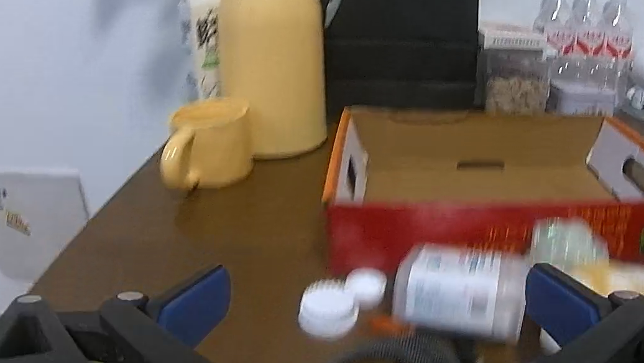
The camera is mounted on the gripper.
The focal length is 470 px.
**Estimate the width of the white lid at pixel (x=327, y=309): is it below 2 centimeters? (Y/N)**
N

**If the robot picked up the white bottle at pixel (x=552, y=19), which way would it have to carry it in the image to reach the box at pixel (x=407, y=177), down or up?**
down

**compared to the white lid at pixel (x=327, y=309), is the white bottle at pixel (x=552, y=19) farther from or closer to the camera?**
farther

**When the white lid at pixel (x=327, y=309) is moved to the white bottle at pixel (x=552, y=19), does it go right or left in the photo?**
right

